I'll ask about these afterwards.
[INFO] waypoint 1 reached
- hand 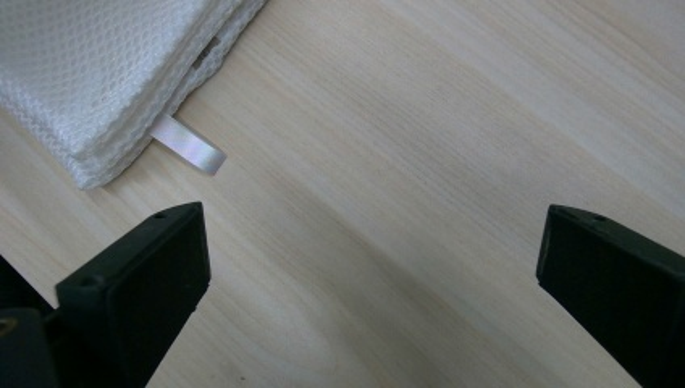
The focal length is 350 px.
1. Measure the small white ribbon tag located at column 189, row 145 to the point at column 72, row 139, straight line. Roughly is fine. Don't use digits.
five centimetres
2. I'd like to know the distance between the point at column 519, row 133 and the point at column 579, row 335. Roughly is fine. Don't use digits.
eight centimetres
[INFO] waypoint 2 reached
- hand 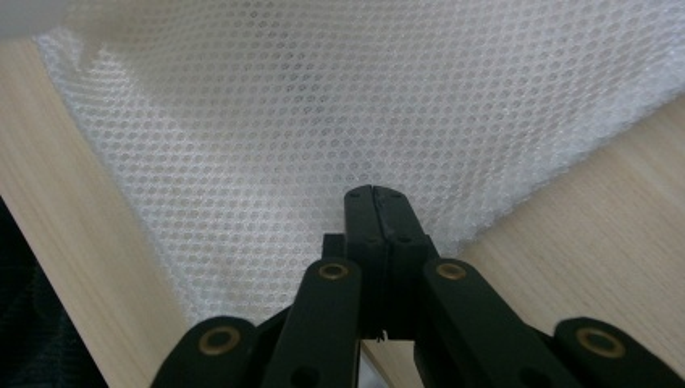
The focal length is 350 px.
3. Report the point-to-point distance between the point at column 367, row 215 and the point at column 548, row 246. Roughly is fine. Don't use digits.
six centimetres
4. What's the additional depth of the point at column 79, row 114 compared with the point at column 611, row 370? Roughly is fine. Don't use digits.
nine centimetres
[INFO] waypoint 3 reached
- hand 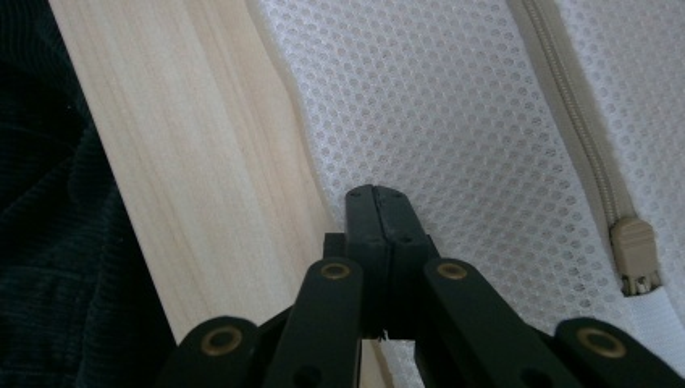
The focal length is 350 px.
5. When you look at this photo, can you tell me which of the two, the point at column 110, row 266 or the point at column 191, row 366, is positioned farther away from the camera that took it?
the point at column 110, row 266
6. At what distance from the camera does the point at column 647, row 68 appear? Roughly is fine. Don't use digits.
eleven centimetres
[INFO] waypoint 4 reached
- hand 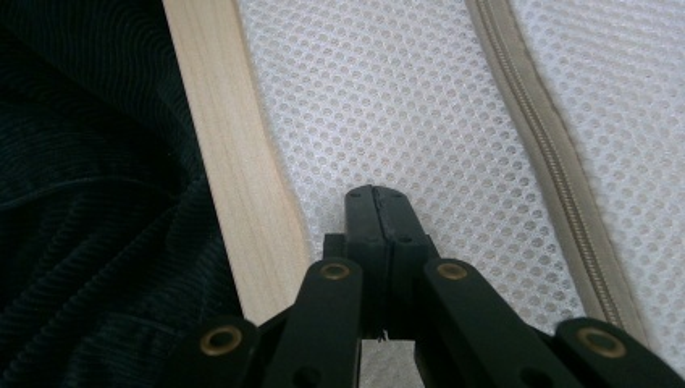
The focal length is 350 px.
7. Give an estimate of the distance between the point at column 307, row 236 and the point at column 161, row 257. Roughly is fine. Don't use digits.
eight centimetres
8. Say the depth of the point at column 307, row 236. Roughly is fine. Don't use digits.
eleven centimetres
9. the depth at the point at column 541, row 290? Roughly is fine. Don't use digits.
ten centimetres
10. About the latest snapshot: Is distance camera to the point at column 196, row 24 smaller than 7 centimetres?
no
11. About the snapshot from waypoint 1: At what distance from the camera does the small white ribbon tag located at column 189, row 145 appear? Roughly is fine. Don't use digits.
fifteen centimetres
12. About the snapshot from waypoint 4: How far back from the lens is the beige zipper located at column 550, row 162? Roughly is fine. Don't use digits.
eleven centimetres
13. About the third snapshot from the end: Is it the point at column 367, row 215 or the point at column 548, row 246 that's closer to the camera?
the point at column 367, row 215
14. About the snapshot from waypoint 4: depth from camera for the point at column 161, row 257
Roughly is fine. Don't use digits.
fifteen centimetres
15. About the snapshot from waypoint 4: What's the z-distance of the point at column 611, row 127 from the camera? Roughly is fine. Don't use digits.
ten centimetres
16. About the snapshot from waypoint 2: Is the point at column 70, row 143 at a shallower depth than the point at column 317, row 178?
no
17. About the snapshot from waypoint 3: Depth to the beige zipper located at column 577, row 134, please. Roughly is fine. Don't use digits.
eleven centimetres
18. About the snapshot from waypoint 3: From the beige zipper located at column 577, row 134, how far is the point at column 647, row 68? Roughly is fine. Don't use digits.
three centimetres
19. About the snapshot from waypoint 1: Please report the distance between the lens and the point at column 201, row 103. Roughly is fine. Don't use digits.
fifteen centimetres
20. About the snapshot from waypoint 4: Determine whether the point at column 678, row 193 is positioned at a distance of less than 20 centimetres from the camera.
yes
